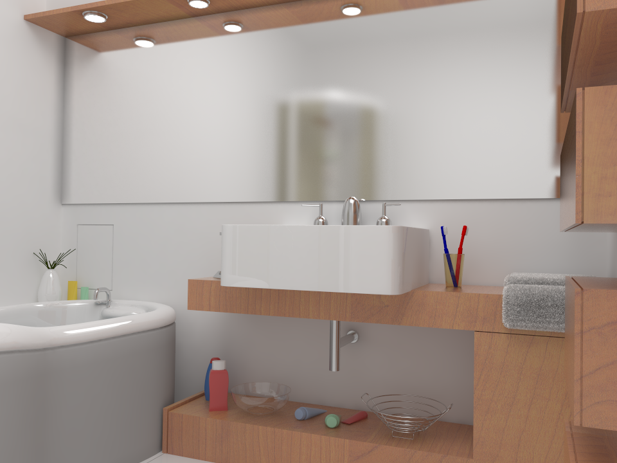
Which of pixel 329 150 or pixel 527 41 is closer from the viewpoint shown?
pixel 527 41

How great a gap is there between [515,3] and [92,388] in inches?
82.8

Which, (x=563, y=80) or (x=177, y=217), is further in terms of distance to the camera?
(x=177, y=217)

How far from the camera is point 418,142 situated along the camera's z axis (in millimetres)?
2299

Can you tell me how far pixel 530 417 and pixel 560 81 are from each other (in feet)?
3.94

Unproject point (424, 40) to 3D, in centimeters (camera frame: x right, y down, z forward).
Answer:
(47, -77, 230)

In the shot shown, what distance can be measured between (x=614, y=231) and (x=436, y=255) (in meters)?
0.72

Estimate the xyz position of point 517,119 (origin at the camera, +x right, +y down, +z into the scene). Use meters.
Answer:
(0.79, -0.42, 2.16)

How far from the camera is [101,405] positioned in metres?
2.03

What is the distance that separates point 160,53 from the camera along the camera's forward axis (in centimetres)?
278

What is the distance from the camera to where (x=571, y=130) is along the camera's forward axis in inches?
46.3

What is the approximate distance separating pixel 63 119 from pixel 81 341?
1.53m

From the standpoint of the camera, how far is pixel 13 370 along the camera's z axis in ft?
5.15

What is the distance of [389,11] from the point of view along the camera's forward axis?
2.35 metres

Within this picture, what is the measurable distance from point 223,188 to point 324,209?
51 centimetres

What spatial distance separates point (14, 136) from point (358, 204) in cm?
171

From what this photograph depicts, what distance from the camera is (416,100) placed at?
231cm

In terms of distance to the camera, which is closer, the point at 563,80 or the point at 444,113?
the point at 563,80

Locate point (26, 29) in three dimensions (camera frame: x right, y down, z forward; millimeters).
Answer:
(-1384, -993, 2789)

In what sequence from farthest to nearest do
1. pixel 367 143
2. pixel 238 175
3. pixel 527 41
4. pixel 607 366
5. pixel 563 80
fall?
pixel 238 175 > pixel 367 143 > pixel 527 41 > pixel 563 80 > pixel 607 366

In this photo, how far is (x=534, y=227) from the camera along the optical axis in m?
2.14

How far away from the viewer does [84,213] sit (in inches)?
116

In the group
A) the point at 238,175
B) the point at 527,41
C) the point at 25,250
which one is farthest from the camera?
the point at 25,250
